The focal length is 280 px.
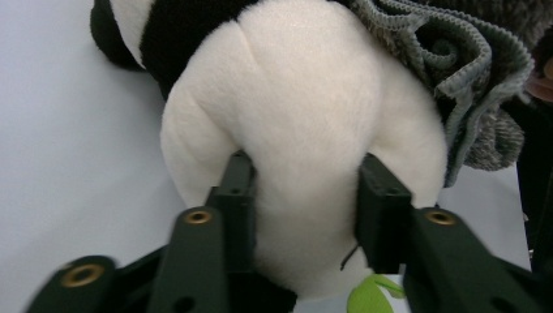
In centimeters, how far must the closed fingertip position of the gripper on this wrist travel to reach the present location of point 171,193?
8.3

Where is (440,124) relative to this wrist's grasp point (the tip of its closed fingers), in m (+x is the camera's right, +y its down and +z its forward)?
(0.064, -0.022, 0.013)

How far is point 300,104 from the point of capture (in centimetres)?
8.6

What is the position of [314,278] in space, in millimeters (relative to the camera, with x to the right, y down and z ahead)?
(13, 42, 98)

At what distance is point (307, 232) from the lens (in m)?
0.09

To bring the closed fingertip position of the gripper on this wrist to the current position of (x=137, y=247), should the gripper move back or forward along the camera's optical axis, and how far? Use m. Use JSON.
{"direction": "forward", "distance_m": 0.023}

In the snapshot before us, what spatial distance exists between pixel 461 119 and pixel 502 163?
64mm

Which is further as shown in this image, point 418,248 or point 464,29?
point 464,29

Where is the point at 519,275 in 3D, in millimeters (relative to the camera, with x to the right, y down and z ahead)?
(50, 24, 58)

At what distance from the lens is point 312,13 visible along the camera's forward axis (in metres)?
0.09

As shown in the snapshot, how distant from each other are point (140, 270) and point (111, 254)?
83 millimetres

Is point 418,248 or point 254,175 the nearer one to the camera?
point 418,248

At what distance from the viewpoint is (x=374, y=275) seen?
0.18 meters

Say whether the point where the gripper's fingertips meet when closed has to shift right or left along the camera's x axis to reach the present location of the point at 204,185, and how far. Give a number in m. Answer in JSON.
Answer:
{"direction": "left", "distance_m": 0.037}

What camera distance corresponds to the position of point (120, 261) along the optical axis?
0.13 metres

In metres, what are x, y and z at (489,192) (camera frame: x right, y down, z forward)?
(0.227, 0.038, 0.299)

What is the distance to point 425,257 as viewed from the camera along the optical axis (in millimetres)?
60

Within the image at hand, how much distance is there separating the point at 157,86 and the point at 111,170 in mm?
72

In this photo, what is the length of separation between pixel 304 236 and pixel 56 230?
114 millimetres

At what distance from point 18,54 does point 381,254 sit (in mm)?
221

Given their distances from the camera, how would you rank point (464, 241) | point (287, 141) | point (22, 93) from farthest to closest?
1. point (22, 93)
2. point (287, 141)
3. point (464, 241)

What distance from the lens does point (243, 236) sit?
76mm

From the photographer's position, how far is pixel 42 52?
174mm

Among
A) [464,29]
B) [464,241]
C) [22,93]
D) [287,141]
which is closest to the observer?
[464,241]

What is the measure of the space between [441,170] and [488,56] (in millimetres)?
47

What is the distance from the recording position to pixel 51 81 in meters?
0.17

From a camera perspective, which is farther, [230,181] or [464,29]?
[464,29]
